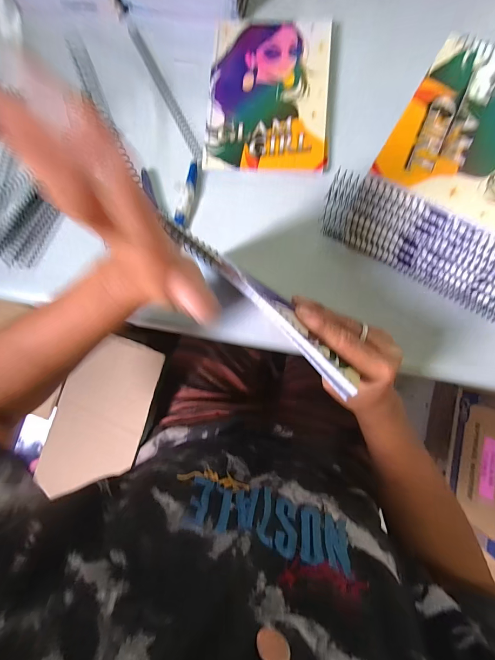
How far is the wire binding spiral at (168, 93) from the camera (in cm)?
39.5
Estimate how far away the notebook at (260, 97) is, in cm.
37.6
